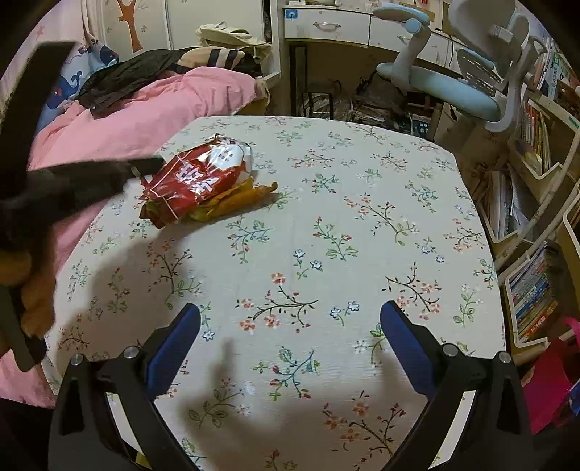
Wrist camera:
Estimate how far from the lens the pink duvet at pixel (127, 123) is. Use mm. 317 millimeters
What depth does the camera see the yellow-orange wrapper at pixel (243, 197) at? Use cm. 21.0 centimeters
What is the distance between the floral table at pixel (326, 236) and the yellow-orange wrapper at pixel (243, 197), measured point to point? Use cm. 8.7 centimeters
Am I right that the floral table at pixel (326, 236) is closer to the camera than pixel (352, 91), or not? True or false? true
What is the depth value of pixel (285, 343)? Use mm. 140 millimeters
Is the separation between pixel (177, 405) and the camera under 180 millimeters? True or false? true
